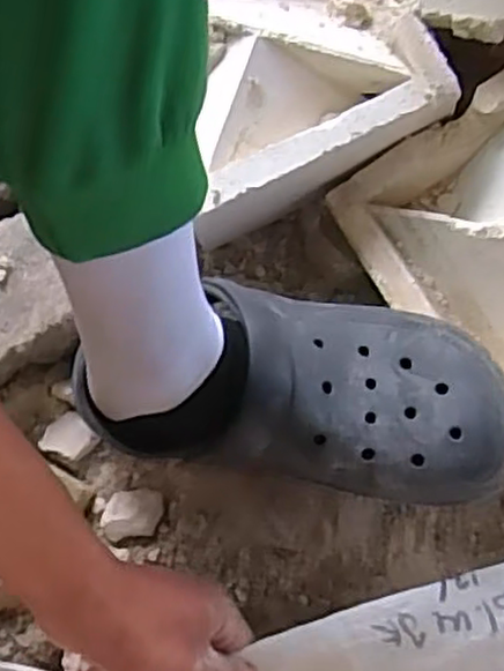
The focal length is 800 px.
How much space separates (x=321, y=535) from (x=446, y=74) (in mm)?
309

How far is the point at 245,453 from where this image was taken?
44.8cm

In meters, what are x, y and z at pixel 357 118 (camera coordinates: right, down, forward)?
(0.069, -0.142, 0.513)

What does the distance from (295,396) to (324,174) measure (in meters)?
0.18

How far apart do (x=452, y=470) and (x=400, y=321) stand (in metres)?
0.09

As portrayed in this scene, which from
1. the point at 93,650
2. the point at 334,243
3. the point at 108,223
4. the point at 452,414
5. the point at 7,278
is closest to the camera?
the point at 108,223

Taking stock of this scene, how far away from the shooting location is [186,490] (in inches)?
21.51

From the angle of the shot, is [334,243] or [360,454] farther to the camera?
[334,243]

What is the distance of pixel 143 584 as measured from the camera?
0.41 m

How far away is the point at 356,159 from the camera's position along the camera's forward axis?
54.4 centimetres

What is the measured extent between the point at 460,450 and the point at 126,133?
0.26m

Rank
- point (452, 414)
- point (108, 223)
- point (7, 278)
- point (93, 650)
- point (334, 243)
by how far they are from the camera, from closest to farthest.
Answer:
point (108, 223)
point (93, 650)
point (452, 414)
point (7, 278)
point (334, 243)

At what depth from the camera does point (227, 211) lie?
20.75 inches

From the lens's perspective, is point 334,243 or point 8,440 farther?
point 334,243

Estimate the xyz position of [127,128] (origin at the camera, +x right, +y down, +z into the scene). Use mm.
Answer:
(-46, -77, 290)

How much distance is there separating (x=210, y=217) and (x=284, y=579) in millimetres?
238

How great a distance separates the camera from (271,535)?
0.54m

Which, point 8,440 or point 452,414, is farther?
point 452,414

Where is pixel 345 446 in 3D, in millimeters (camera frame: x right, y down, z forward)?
(50, 59, 448)

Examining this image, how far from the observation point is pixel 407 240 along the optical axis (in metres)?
0.55

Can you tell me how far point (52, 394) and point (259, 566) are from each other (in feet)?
0.59

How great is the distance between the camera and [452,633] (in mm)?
472

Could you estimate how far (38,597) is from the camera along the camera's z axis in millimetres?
374
